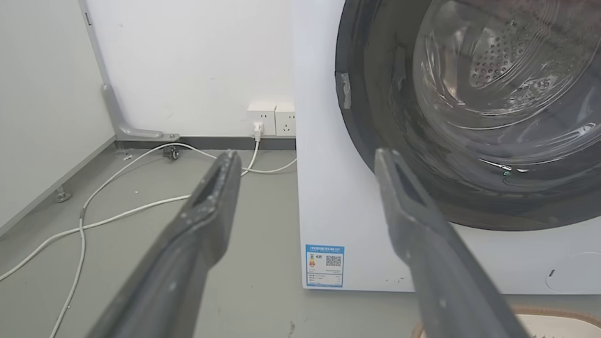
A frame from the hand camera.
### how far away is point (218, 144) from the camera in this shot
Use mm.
1250 mm.

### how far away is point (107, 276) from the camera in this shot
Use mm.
792 mm.

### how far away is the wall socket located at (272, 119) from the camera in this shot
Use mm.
1156 mm.

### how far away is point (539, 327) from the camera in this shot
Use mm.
483 mm.

